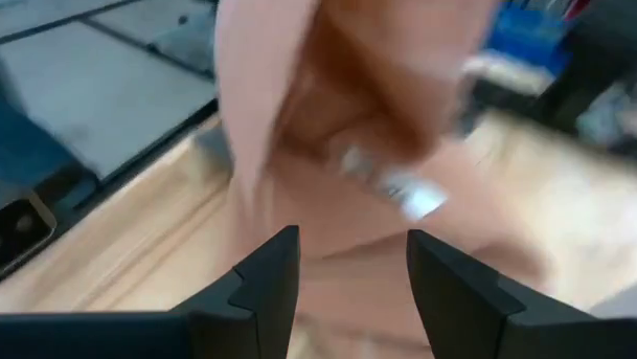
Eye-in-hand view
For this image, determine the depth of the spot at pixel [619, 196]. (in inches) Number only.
15.0
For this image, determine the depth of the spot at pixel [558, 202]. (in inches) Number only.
14.1
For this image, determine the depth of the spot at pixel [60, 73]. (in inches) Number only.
64.7
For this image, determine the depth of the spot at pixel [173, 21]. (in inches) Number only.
84.8
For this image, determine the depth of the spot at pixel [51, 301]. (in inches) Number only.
8.5
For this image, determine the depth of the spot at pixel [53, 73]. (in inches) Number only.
64.4
